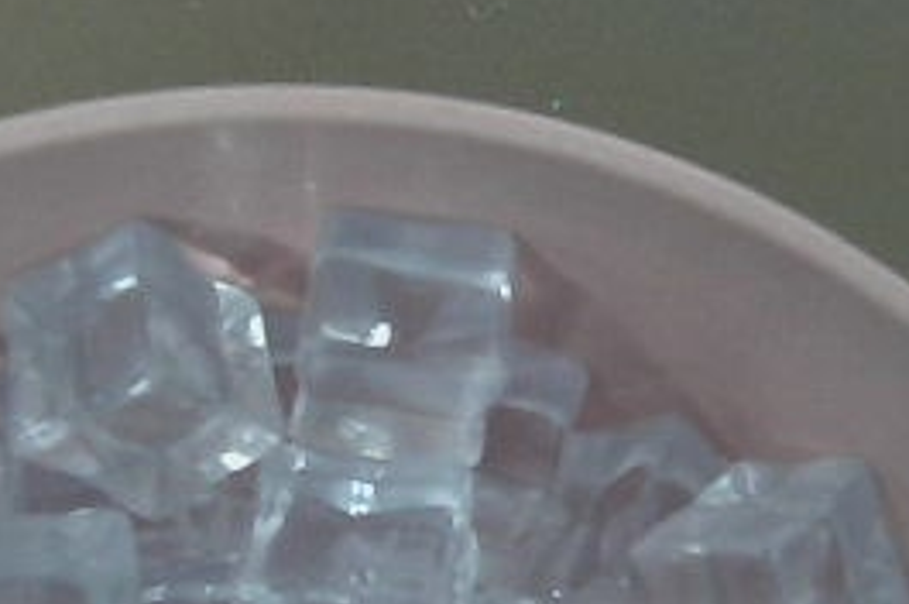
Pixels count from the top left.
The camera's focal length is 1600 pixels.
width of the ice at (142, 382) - 3 cm
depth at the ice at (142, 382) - 18 cm
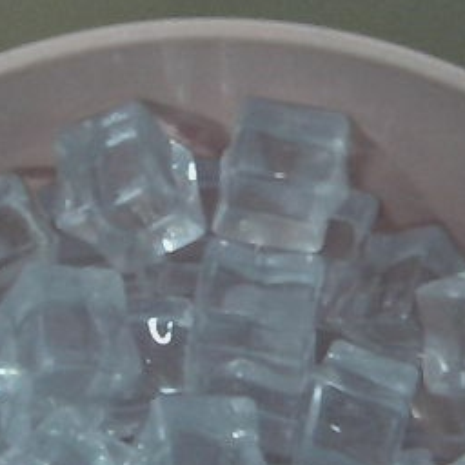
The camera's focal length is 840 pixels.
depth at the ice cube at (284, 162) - 16 cm
